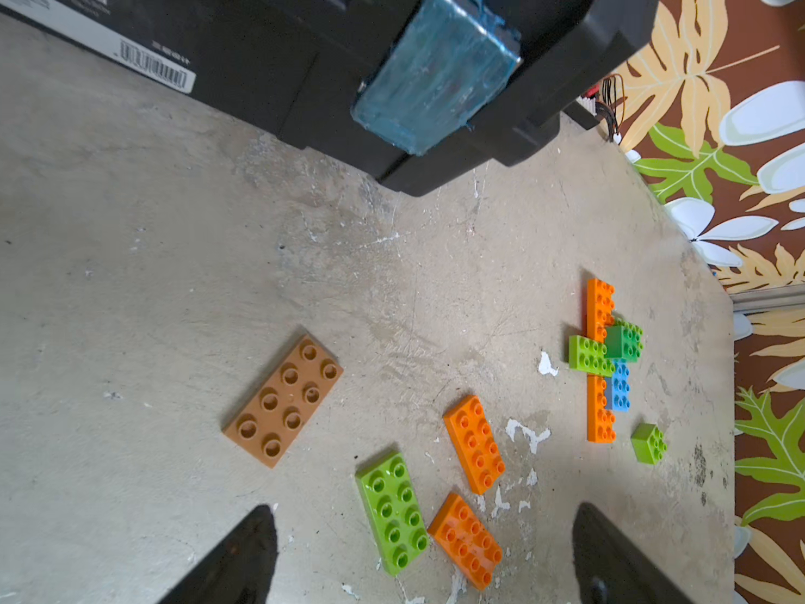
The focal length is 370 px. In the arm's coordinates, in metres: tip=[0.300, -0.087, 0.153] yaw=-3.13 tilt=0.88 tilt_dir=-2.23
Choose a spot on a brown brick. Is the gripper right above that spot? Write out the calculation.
Brown brick: at (284, 401)
Going straight down, the gripper lands at: (284, 457)
Error right in the image: about -0.001 m
Error up in the image: about 0.027 m
Image right, in the arm's axes = (cos(yaw), sin(yaw)) = (cos(-3.13), sin(-3.13)) = (-1.000, -0.012)
Image up, in the arm's axes = (-sin(yaw), cos(yaw)) = (0.012, -1.000)
Move = error right * image right + error up * image up = -0.001 * (-1.000, -0.012) + 0.027 * (0.012, -1.000) = (0.001, -0.027) m
New position = tip + move = (0.300, -0.087) + (0.001, -0.027) = (0.301, -0.114) m
Distance to move = sqrt(0.001^2 + (-0.027)^2) = 0.027 m
Lined up (within 0.02 m)? 0.027 >= 0.02, so no
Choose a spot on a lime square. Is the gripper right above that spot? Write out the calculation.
Lime square: at (649, 442)
Going straight down, the gripper lands at: (284, 457)
Error right in the image: about 0.408 m
Error up in the image: about -0.024 m (measured parallel to the ground, though from here the point appears above the landing spot)
Image right, in the arm's axes = (cos(yaw), sin(yaw)) = (cos(-3.13), sin(-3.13)) = (-1.000, -0.012)
Image up, in the arm's axes = (-sin(yaw), cos(yaw)) = (0.012, -1.000)
Move = error right * image right + error up * image up = 0.408 * (-1.000, -0.012) + (-0.024) * (0.012, -1.000) = (-0.408, 0.019) m
New position = tip + move = (0.300, -0.087) + (-0.408, 0.019) = (-0.108, -0.068) m
Distance to move = sqrt((-0.408)^2 + 0.019^2) = 0.408 m
Lined up (within 0.02 m)? 0.408 >= 0.02, so no
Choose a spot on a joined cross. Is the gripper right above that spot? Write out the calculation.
Joined cross: at (602, 361)
Going straight down, the gripper lands at: (284, 457)
Error right in the image: about 0.308 m
Error up in the image: about 0.059 m
Image right, in the arm's axes = (cos(yaw), sin(yaw)) = (cos(-3.13), sin(-3.13)) = (-1.000, -0.012)
Image up, in the arm's axes = (-sin(yaw), cos(yaw)) = (0.012, -1.000)
Move = error right * image right + error up * image up = 0.308 * (-1.000, -0.012) + 0.059 * (0.012, -1.000) = (-0.307, -0.063) m
New position = tip + move = (0.300, -0.087) + (-0.307, -0.063) = (-0.007, -0.150) m
Distance to move = sqrt((-0.307)^2 + (-0.063)^2) = 0.313 m
Lined up (within 0.02 m)? 0.313 >= 0.02, so no
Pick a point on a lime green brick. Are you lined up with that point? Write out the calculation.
Lime green brick: at (393, 513)
Going straight down, the gripper lands at: (284, 457)
Error right in the image: about 0.071 m
Error up in the image: about -0.039 m
Image right, in the arm's axes = (cos(yaw), sin(yaw)) = (cos(-3.13), sin(-3.13)) = (-1.000, -0.012)
Image up, in the arm's axes = (-sin(yaw), cos(yaw)) = (0.012, -1.000)
Move = error right * image right + error up * image up = 0.071 * (-1.000, -0.012) + (-0.039) * (0.012, -1.000) = (-0.071, 0.038) m
New position = tip + move = (0.300, -0.087) + (-0.071, 0.038) = (0.229, -0.049) m
Distance to move = sqrt((-0.071)^2 + 0.038^2) = 0.081 m
Lined up (within 0.02 m)? 0.081 >= 0.02, so no
